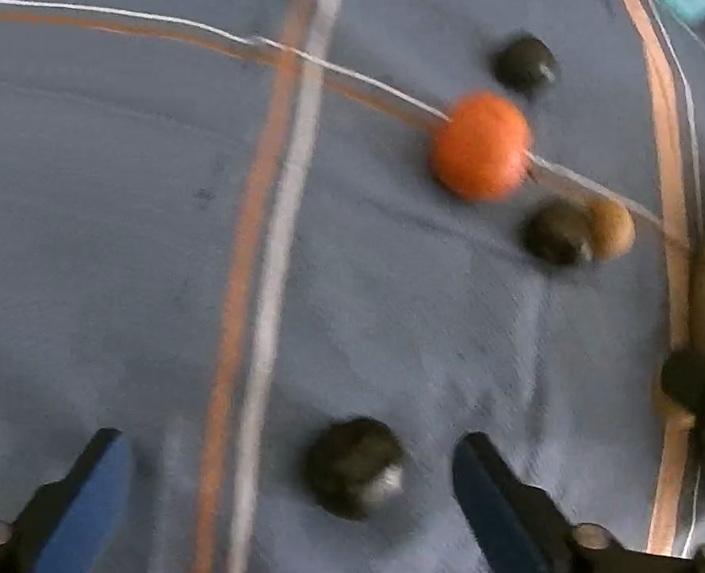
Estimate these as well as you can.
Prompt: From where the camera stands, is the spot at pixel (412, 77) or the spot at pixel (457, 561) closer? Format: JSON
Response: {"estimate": "spot at pixel (457, 561)"}

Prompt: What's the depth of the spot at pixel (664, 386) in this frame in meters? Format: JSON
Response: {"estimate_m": 0.137}

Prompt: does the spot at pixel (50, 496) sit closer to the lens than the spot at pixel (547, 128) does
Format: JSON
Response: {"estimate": true}

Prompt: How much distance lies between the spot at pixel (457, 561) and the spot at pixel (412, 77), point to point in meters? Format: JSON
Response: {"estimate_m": 0.166}

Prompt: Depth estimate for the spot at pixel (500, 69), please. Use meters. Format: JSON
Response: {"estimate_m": 0.180}

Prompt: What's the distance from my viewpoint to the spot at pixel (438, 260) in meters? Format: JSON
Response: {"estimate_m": 0.154}

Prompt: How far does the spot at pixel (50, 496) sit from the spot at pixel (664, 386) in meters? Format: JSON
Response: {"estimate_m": 0.174}

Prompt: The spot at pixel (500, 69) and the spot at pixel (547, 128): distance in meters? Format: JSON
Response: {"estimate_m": 0.032}

